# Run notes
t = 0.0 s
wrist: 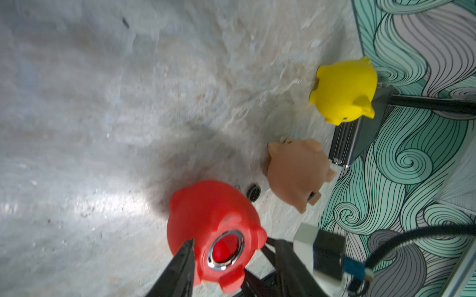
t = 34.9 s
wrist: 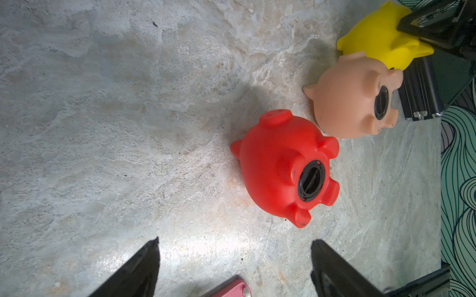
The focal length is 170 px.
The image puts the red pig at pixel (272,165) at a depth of 16.1 centimeters.
